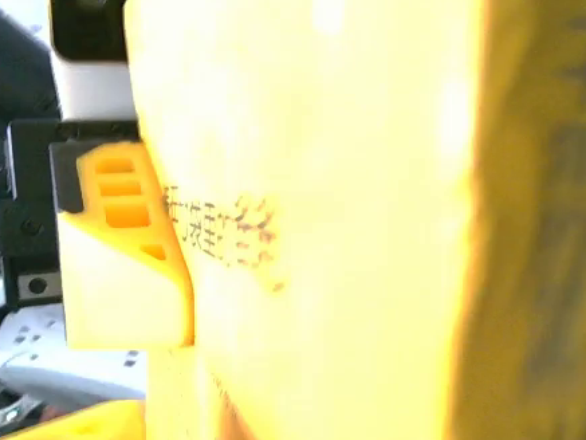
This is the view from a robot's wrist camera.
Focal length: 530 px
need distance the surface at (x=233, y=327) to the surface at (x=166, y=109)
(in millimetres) They're about 55 millimetres apart.
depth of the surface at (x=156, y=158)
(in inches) Close to 5.2 inches.
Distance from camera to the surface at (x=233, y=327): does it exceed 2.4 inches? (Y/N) Y.
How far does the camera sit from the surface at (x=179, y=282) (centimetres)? That's 10.7 centimetres.
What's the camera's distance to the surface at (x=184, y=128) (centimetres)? It's about 10.4 centimetres away.
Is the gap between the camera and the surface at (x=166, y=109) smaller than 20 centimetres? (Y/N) Y.
